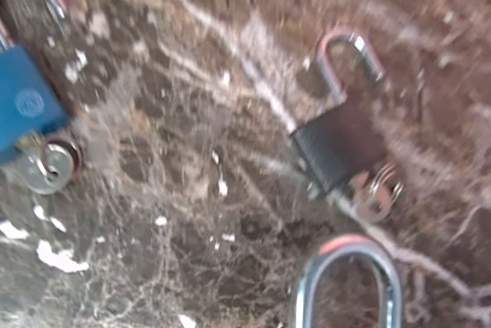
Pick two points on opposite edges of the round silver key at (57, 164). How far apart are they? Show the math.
Physical size ≈ 2.4 cm
Edge pixels: (22, 175), (79, 158)
Size in the image = sqrt((79 - 22)^2 + (175 - 158)^2) = 59 px
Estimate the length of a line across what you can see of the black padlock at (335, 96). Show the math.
Physical size ≈ 7.2 cm
Edge pixels: (326, 33), (353, 205)
Size in the image = sqrt((353 - 326)^2 + (205 - 33)^2) = 174 px
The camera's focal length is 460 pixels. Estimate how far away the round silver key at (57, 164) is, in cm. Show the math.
Distance = focal length * physical size / size in the image = 460 * 2.4 / 59 = 18.7 cm
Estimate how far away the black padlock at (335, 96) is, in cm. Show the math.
Distance = focal length * physical size / size in the image = 460 * 7.2 / 174 = 19.0 cm
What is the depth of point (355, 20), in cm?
21.0
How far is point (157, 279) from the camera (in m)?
0.189
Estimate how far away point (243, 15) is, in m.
0.207
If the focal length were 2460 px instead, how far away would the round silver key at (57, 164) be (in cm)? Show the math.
Distance = focal length * physical size / size in the image = 2460 * 2.4 / 59 = 100.1 cm
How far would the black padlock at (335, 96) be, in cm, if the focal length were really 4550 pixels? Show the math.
Distance = focal length * physical size / size in the image = 4550 * 7.2 / 174 = 188.3 cm
